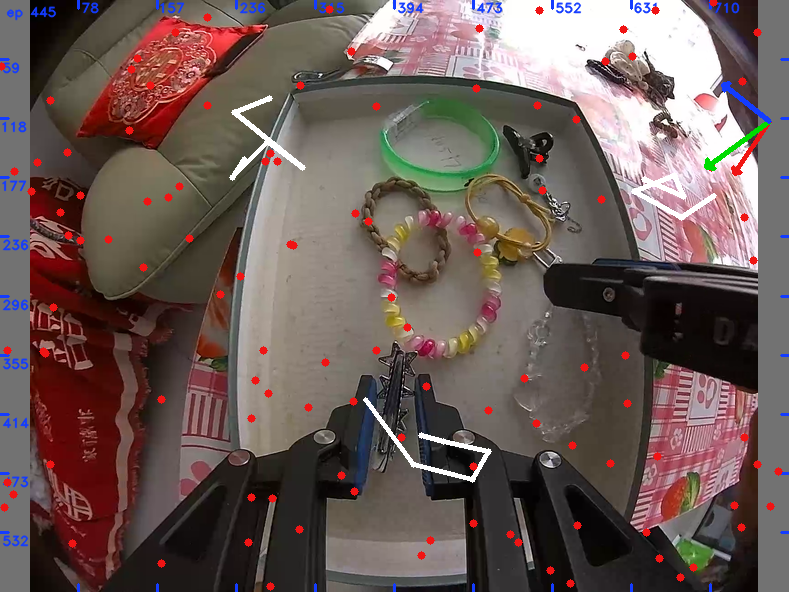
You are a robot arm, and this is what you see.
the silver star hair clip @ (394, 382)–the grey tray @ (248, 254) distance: 95 mm
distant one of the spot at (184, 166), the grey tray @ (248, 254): the spot at (184, 166)
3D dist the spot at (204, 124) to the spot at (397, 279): 490 mm
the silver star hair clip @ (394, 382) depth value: 130 mm
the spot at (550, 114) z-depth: 151 mm
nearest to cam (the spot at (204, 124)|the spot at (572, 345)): the spot at (572, 345)
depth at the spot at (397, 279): 144 mm
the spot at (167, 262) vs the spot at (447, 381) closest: the spot at (447, 381)
